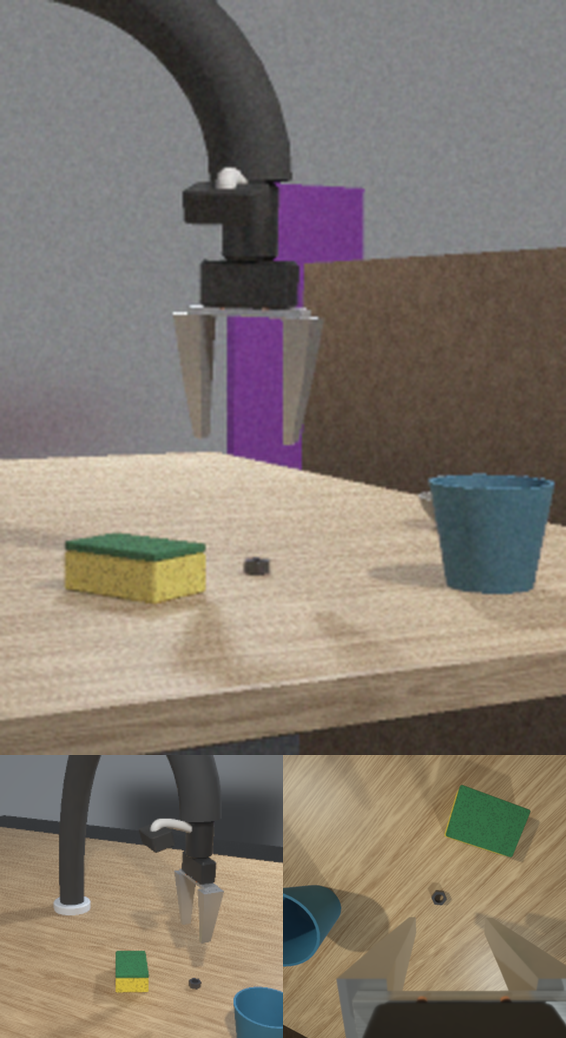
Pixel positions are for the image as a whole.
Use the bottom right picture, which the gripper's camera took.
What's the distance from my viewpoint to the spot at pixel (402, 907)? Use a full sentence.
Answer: Looking through the camera, the spot at pixel (402, 907) is about 27.5 cm away.
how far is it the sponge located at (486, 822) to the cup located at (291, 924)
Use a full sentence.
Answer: Measured in 3D, the distance from the sponge located at (486, 822) to the cup located at (291, 924) is 28.3 cm.
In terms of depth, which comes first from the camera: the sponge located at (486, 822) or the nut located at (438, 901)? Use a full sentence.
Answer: Checking the sponge located at (486, 822) against the nut located at (438, 901), the one with less depth is the sponge.
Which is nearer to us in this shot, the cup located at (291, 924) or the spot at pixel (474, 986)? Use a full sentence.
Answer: Between the cup located at (291, 924) and the spot at pixel (474, 986), the one closer to the camera is the cup located at (291, 924).
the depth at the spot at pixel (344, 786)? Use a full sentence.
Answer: The spot at pixel (344, 786) lies at roughly 23.2 cm from the camera.
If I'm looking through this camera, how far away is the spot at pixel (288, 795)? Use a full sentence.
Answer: From the look of it, the spot at pixel (288, 795) is 24.0 cm from the camera.
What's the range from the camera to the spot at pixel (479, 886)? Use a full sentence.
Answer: From the look of it, the spot at pixel (479, 886) is 25.9 cm from the camera.
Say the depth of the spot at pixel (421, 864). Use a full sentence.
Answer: Measured from the camera, the spot at pixel (421, 864) is 25.5 cm away.
